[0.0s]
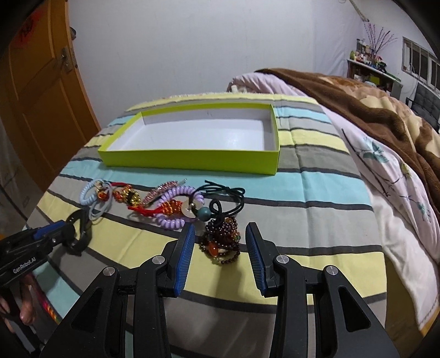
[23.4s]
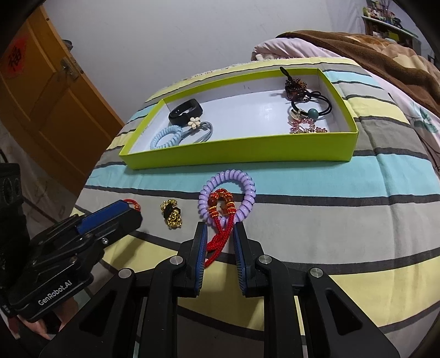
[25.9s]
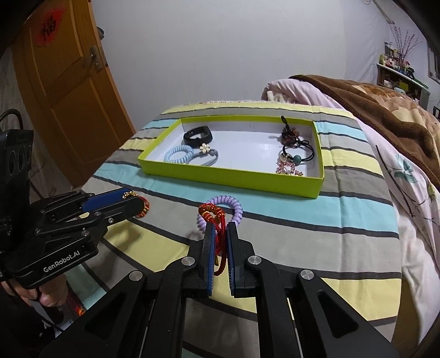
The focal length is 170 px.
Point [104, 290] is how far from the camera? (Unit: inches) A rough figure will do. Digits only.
6

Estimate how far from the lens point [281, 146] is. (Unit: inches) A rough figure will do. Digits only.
10

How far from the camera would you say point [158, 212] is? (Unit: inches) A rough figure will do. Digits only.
9

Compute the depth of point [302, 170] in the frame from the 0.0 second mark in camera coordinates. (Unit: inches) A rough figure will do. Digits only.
8

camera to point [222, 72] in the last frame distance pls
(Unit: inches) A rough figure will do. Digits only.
44

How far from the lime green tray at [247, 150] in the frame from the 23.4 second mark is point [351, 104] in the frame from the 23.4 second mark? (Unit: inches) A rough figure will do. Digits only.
6

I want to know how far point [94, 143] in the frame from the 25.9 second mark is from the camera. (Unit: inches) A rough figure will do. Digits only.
40

